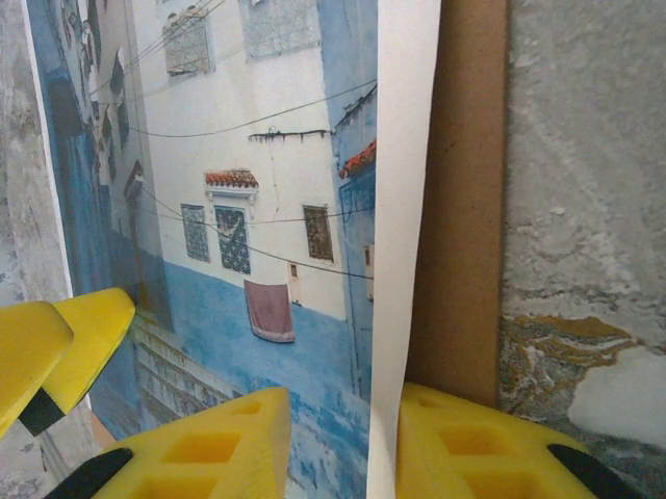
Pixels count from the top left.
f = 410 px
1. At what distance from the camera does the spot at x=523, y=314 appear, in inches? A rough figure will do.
3 inches
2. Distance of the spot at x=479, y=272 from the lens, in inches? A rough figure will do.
3 inches
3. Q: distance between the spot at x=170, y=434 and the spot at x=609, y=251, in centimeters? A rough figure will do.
8 centimeters
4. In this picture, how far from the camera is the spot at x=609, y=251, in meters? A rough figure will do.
0.06 meters
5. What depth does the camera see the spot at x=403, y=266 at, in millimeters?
84 millimeters
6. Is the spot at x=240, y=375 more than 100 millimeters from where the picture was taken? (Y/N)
Y
